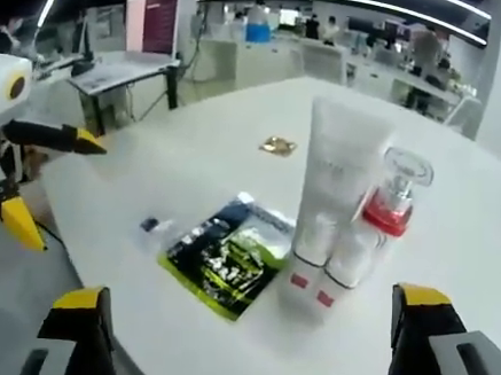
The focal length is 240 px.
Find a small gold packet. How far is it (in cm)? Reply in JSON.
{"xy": [279, 145], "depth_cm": 49.8}
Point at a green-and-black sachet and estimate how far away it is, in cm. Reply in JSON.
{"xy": [227, 257], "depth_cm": 26.9}
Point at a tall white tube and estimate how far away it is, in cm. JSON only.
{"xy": [335, 177], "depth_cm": 17.1}
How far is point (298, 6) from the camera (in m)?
4.541
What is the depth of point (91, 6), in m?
3.261
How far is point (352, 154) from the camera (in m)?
0.158
